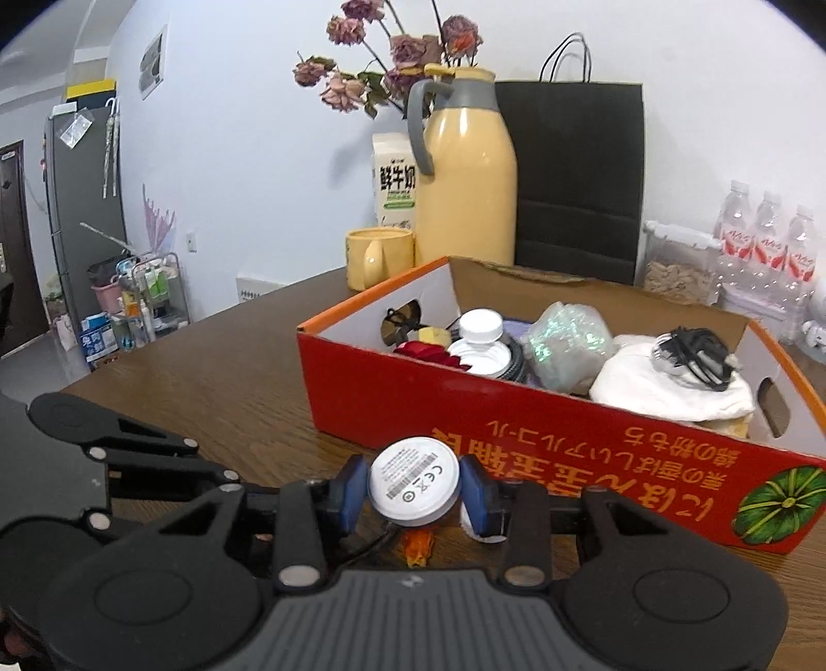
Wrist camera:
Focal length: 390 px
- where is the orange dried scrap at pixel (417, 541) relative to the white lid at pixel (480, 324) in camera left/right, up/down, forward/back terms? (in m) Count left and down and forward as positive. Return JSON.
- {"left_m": 0.043, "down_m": 0.106, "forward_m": -0.095}
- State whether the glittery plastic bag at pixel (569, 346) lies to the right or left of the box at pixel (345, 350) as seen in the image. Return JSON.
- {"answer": "right"}
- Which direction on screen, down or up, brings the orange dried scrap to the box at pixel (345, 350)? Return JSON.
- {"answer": "up"}
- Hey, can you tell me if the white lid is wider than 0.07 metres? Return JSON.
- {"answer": false}
